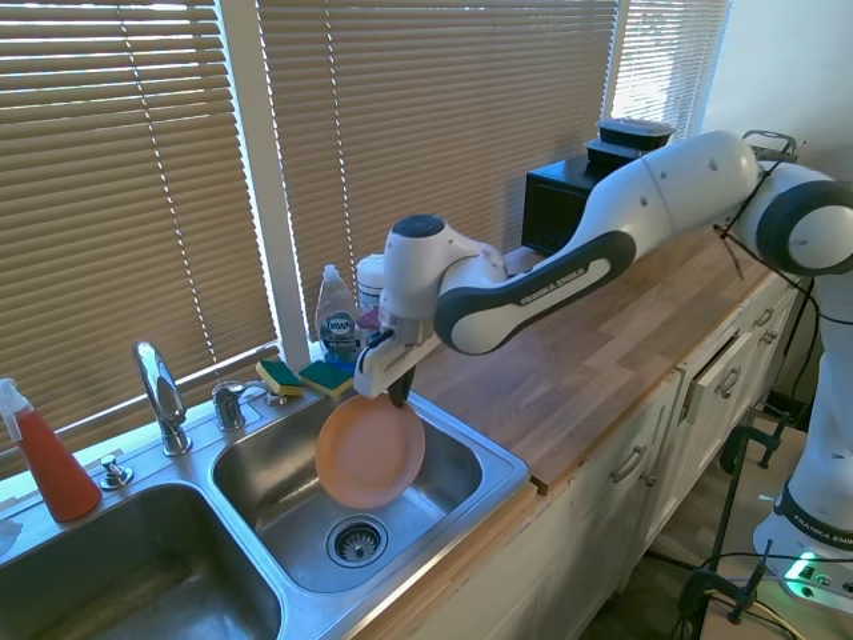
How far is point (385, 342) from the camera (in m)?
0.788
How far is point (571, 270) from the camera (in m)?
0.628
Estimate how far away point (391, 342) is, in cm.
79.8
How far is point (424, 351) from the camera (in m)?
0.881
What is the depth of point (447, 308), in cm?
66.3
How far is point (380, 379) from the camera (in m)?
0.795
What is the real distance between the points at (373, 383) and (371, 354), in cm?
4.7
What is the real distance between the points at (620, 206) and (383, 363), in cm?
38.2
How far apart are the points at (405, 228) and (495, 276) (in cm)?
13.6
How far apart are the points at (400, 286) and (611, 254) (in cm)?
27.4
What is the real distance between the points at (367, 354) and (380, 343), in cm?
2.6
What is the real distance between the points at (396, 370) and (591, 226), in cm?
36.1
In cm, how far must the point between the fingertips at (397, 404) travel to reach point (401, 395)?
3.7
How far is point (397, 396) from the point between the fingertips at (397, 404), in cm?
4.0
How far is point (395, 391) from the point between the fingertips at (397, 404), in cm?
5.0
